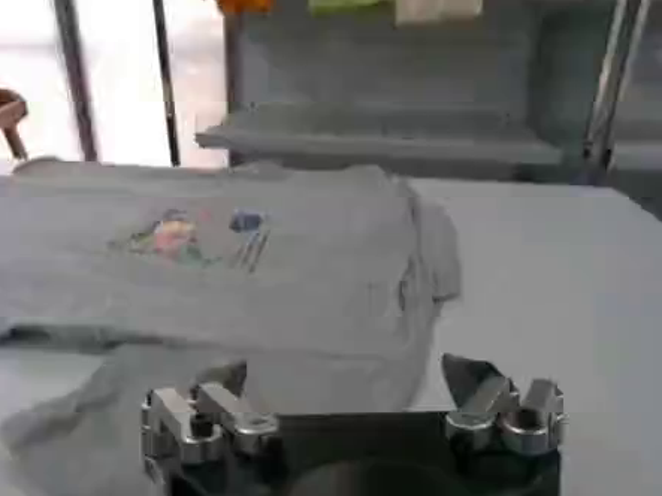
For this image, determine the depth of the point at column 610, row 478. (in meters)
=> Approximately 0.237 m.
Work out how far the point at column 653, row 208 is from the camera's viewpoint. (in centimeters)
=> Approximately 155.0 cm.
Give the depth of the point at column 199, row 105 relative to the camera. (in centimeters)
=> Approximately 184.9 cm.
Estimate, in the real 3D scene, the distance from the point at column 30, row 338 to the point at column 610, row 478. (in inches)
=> Approximately 14.5 in.
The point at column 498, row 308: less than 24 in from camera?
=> Yep.
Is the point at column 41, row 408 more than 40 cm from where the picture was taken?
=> Nope.
